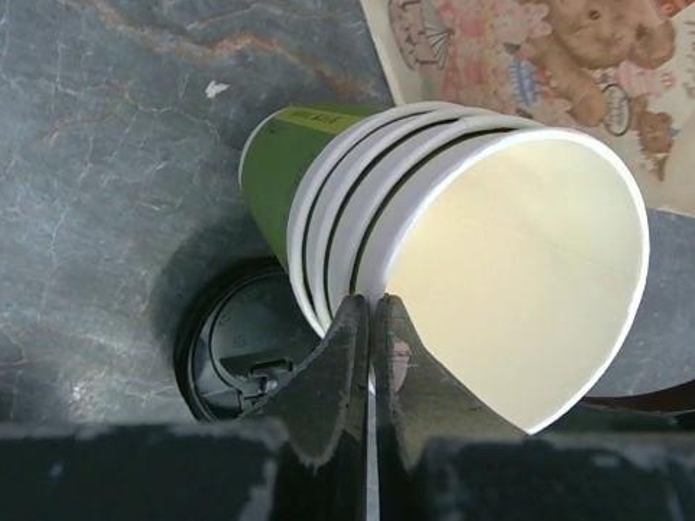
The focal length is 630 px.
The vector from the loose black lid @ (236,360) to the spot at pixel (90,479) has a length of 11.1 in.
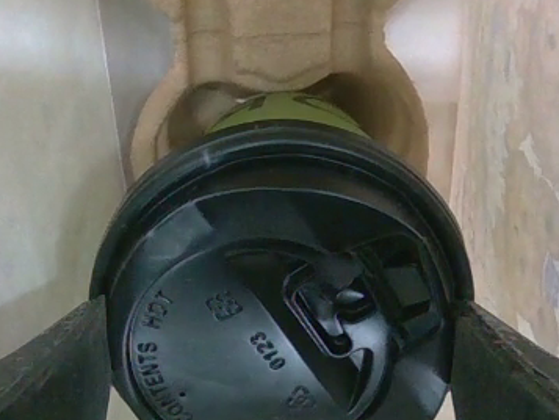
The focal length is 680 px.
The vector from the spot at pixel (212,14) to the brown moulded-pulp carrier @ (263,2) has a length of 0.6 in.
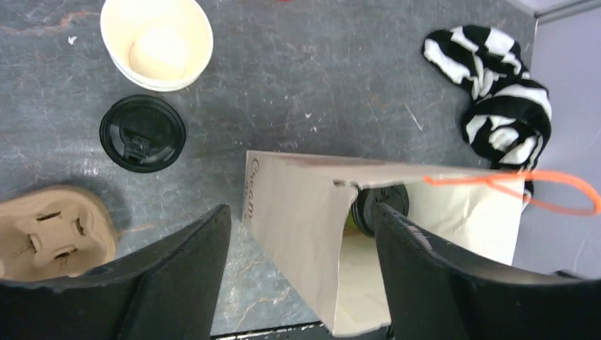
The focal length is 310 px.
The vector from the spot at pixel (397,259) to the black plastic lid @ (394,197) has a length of 11.8 in.
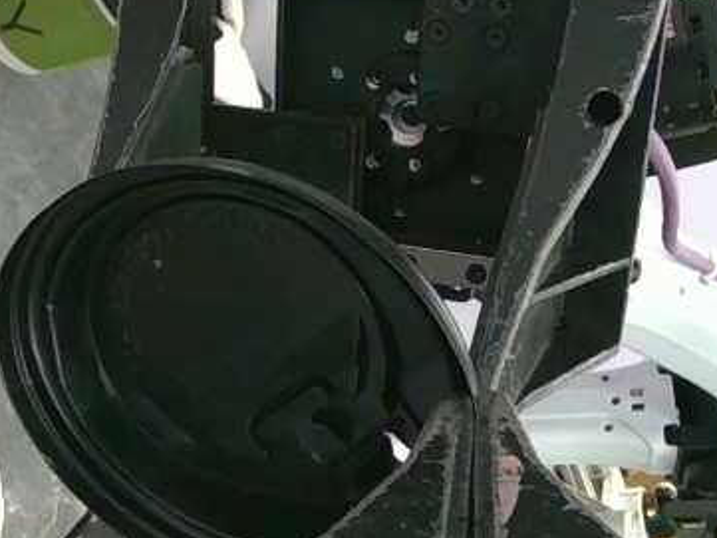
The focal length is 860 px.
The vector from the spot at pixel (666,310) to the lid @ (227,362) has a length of 11.3 in.
